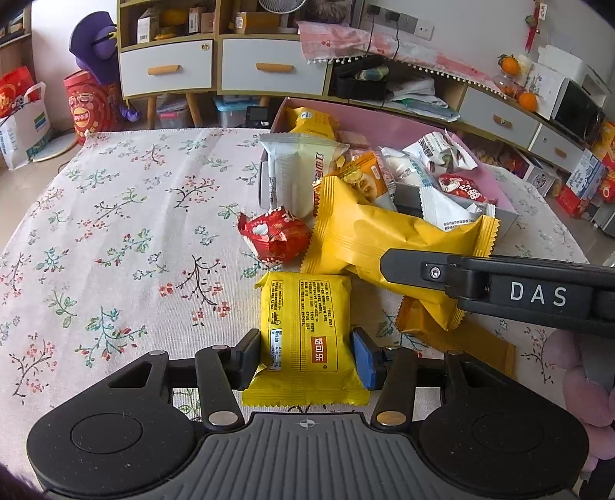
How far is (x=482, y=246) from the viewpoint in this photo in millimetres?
147

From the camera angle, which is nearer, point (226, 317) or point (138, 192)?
point (226, 317)

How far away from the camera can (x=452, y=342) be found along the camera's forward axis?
6.86 inches

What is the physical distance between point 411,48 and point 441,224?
3.290ft

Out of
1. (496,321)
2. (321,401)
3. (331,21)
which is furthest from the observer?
(331,21)

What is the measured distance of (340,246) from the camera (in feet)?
0.581

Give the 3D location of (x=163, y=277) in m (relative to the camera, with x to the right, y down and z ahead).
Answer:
(-0.105, 0.009, 0.189)

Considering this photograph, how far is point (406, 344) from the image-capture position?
0.575ft

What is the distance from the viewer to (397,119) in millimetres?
348

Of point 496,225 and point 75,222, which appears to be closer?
point 496,225

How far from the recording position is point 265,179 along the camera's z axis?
21.9 cm

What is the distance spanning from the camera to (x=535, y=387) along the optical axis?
157 millimetres

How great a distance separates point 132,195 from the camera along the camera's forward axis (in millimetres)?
244

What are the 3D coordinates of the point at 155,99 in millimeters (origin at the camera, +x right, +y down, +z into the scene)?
(-593, -643, 854)

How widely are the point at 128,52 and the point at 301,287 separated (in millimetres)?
1104

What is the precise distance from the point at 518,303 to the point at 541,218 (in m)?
0.411

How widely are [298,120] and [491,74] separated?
136.2 cm
